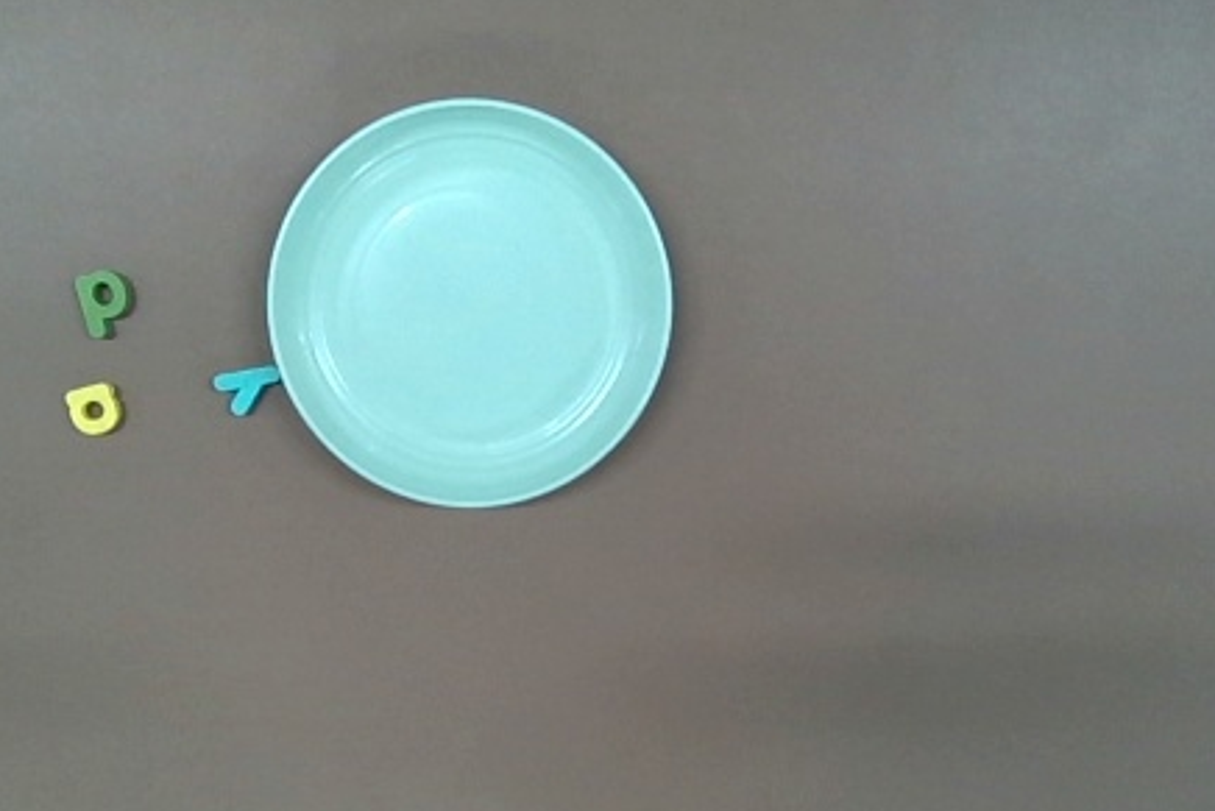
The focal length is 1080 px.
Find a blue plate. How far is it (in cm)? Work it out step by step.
Pixel: (469, 277)
Opposite edges: (469, 101), (469, 505)
Size in pixels = 505 − 101 = 404 px
Real size ≈ 19.6 cm
Distance = focal length × real size ÷ size in pixels = 1080 × 19.6 ÷ 404 = 52.4 cm
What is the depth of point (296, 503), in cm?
57.4
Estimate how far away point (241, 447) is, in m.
0.57
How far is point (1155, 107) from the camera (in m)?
0.53
